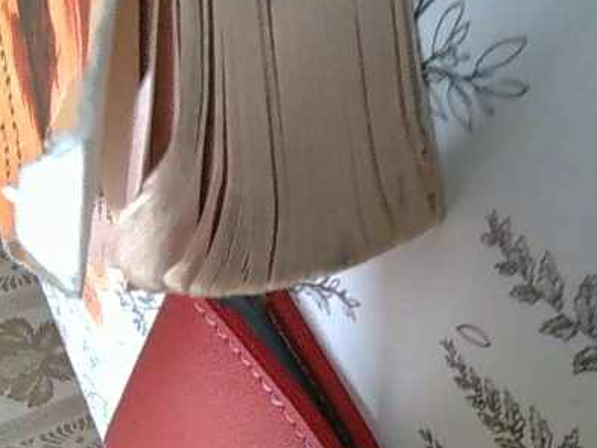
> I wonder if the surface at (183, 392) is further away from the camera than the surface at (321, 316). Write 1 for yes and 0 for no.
1
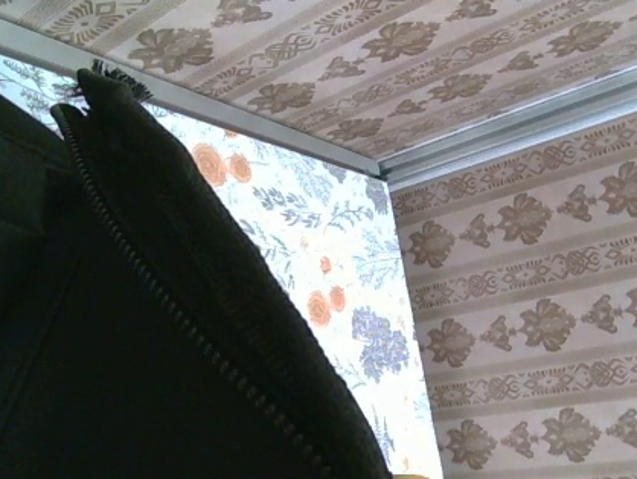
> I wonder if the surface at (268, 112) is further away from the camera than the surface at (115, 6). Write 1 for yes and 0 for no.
1
